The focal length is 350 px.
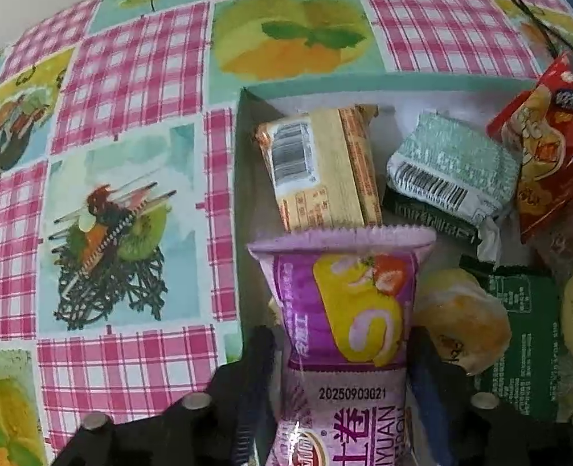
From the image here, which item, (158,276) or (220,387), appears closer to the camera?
(220,387)

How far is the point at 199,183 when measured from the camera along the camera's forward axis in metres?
0.191

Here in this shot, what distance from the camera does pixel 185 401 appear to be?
0.077 metres

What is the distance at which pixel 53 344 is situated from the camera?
168mm

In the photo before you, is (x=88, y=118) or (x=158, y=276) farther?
(x=88, y=118)

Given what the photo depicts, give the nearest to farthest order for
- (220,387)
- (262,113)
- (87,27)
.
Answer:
(220,387) < (262,113) < (87,27)

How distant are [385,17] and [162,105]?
0.564 ft

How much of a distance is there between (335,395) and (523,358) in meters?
0.091

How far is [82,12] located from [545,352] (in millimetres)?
459

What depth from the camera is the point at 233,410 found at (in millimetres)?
76

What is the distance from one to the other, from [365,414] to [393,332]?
26 mm

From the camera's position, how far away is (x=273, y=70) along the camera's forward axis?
0.684ft

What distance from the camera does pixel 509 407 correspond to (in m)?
0.065

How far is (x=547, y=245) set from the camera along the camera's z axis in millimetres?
137

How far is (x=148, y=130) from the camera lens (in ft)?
0.673

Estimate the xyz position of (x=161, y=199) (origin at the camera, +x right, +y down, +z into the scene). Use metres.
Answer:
(-0.071, -0.019, 0.190)

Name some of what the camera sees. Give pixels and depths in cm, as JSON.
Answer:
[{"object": "green-white pack", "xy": [452, 162], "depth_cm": 14.8}, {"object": "shallow mint-green box", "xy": [396, 84], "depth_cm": 17.5}, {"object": "purple Swiss-roll pack", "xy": [343, 310], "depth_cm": 9.8}, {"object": "tan wafer pack", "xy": [316, 162], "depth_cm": 14.4}, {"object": "red pack", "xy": [560, 150], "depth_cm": 11.0}]

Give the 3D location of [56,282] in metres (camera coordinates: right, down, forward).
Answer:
(-0.144, 0.028, 0.181)
